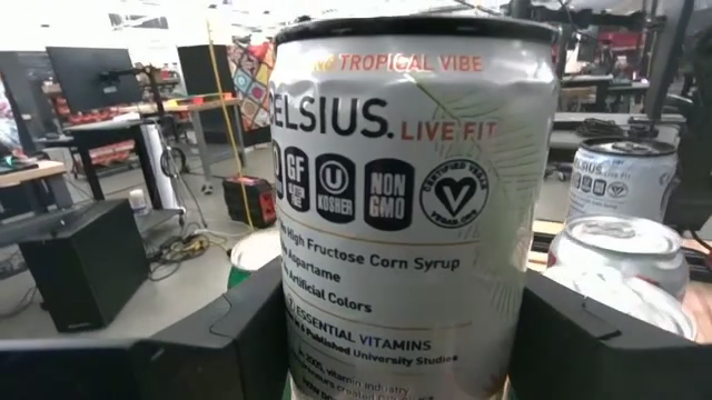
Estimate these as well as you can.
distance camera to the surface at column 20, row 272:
2.07 meters
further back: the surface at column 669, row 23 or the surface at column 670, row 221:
The surface at column 669, row 23
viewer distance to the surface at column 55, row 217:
2.01 meters
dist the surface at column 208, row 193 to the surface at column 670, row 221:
3.81 meters
